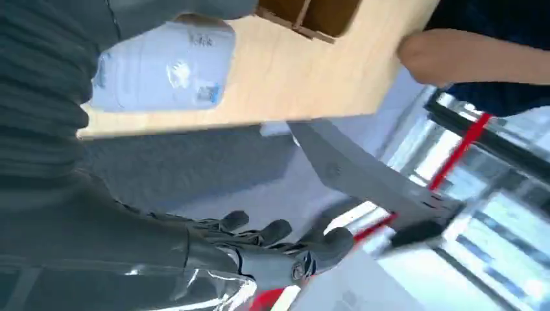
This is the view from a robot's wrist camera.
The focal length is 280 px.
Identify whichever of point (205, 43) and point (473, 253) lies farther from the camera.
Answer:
Point (473, 253).
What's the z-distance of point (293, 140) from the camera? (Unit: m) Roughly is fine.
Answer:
The camera is 2.0 m from point (293, 140).
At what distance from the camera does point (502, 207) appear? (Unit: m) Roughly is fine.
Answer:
The depth is 3.3 m.
